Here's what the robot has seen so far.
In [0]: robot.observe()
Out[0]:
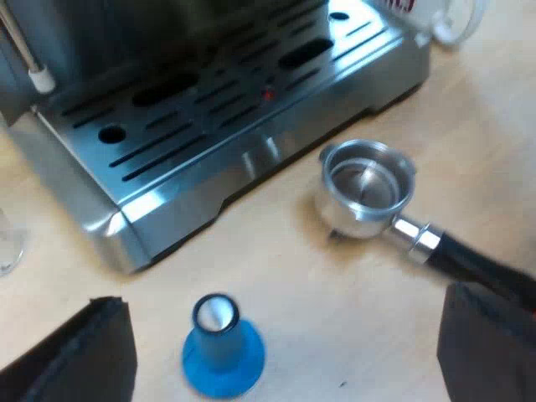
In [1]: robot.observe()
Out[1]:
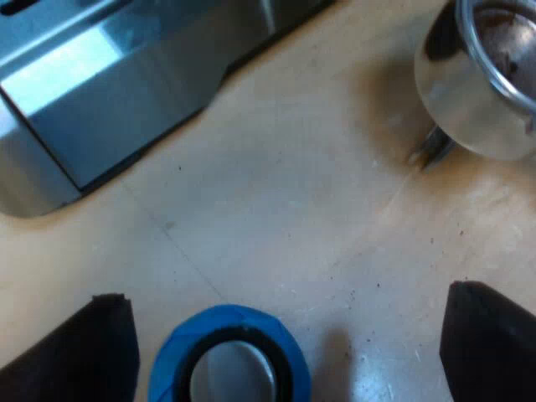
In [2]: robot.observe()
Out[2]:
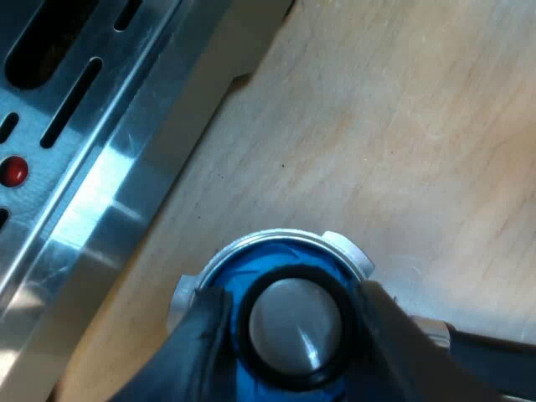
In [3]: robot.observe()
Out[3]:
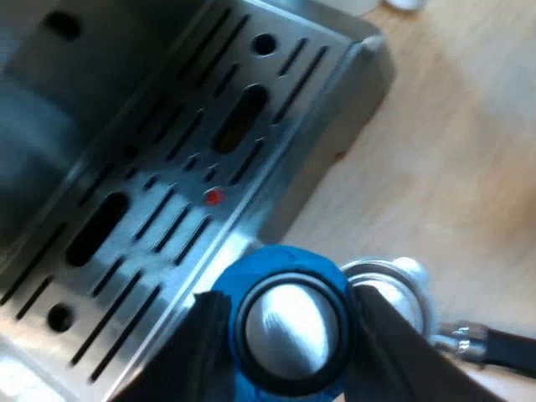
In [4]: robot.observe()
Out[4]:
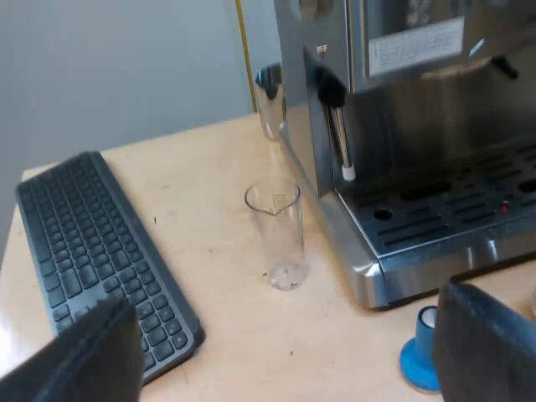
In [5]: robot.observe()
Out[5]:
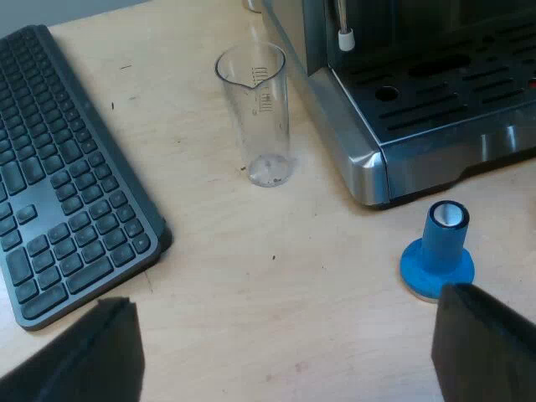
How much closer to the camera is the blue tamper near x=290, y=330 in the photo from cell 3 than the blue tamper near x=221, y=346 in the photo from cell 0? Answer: 16.6 cm
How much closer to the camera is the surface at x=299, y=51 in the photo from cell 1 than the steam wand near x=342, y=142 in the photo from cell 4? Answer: 28.8 cm
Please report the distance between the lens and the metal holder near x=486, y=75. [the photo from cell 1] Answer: 14.1 cm
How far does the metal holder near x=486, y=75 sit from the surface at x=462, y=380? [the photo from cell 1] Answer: 8.2 cm
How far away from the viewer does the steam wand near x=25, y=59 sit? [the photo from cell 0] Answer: 32.3 cm
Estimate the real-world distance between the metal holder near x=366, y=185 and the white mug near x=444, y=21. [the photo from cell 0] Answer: 25.1 cm
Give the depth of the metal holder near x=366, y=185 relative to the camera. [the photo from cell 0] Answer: 34.3 cm
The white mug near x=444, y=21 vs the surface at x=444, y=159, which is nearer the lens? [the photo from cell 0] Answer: The surface at x=444, y=159
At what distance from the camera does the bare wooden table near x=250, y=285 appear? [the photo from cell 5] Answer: 38.6 cm
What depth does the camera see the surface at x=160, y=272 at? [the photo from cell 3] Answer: 29.6 cm
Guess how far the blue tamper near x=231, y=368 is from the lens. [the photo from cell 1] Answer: 10.5 cm
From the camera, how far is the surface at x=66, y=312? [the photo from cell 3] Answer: 29.8 cm
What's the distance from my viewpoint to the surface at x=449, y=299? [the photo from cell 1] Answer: 11.6 cm
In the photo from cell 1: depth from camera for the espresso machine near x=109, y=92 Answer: 15.1 cm
